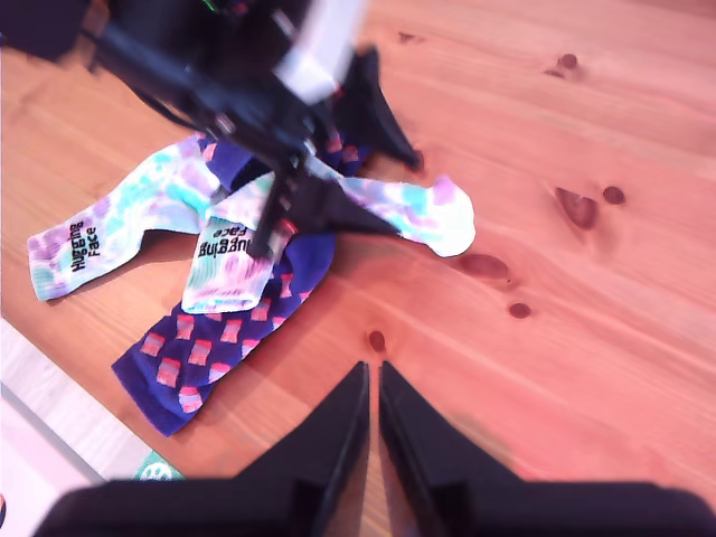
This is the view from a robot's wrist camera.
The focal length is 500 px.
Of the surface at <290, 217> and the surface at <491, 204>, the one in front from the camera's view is the surface at <290, 217>.
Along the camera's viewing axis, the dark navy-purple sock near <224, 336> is 37.8 cm out.
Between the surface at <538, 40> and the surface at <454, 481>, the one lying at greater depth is the surface at <538, 40>.
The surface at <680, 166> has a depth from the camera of 36.2 cm.
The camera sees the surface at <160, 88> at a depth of 25.2 cm.
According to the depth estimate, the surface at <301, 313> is 38.7 cm from the camera.
